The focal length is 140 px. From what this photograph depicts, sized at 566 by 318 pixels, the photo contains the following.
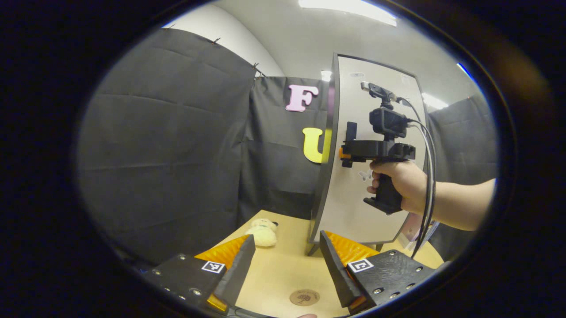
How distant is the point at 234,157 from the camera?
102.9cm

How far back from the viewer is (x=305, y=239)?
0.652 metres

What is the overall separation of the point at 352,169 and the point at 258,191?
861 millimetres

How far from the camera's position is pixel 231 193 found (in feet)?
3.358

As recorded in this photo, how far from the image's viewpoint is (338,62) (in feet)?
1.238

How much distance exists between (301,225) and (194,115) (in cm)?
99.6

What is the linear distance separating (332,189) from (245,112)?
99.8 centimetres

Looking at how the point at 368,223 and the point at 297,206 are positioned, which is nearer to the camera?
the point at 368,223

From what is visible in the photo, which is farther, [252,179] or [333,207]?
[252,179]

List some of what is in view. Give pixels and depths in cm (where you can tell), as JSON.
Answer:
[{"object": "round brown coaster", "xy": [304, 297]}, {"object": "wooden table", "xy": [283, 264], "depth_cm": 44.5}, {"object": "small cream plush toy", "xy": [261, 232]}]

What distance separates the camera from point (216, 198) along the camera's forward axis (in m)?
0.896

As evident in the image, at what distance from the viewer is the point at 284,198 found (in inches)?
42.15

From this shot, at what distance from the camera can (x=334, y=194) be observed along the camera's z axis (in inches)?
16.58

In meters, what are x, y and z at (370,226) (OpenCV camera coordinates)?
(0.322, 0.267, 0.399)

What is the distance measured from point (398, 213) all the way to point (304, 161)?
743 millimetres

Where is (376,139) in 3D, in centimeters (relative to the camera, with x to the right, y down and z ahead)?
(29.9, -8.6, 37.6)

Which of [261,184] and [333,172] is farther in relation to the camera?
[261,184]

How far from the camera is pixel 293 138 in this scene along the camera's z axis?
1092 mm
